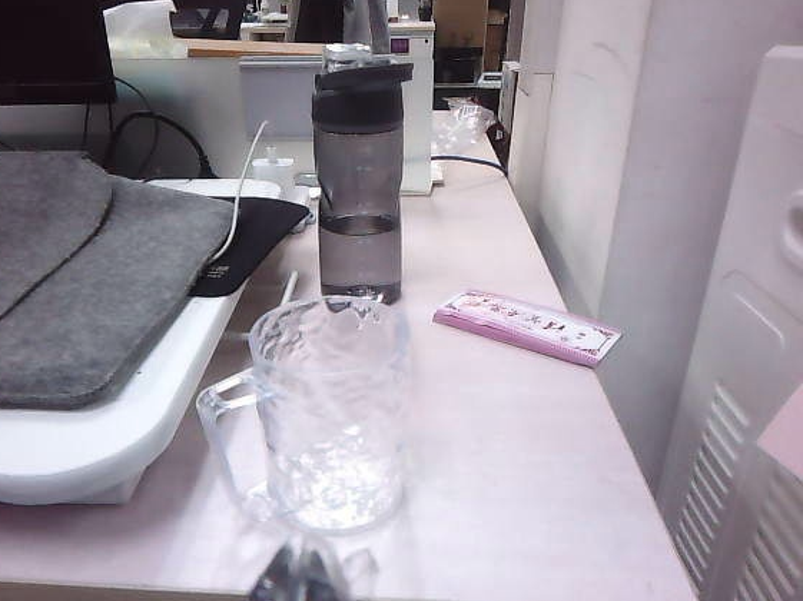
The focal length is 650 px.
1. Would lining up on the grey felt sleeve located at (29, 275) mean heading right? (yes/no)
no
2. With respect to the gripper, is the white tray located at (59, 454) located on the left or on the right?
That's left.
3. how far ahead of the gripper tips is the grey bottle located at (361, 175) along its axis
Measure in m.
Estimated 0.417 meters.
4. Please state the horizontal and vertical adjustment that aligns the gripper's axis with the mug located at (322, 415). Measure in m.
Move the gripper 0.008 meters left and 0.109 meters down.
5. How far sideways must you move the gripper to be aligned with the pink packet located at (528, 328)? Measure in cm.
Approximately 13.6 centimeters right.
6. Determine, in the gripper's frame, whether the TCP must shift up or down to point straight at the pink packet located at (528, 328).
It's down.
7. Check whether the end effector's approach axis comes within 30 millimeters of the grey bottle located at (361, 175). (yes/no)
no
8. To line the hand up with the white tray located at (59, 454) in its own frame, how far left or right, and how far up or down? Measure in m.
Shift 0.127 meters left and 0.123 meters down.
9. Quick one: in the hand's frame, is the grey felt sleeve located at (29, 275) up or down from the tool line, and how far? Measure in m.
Move the gripper 0.113 meters down.
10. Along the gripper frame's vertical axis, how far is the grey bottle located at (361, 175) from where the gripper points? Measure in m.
Move 0.074 meters down.
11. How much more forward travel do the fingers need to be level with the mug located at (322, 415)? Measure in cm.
Roughly 17.1 centimeters ahead of the tips.
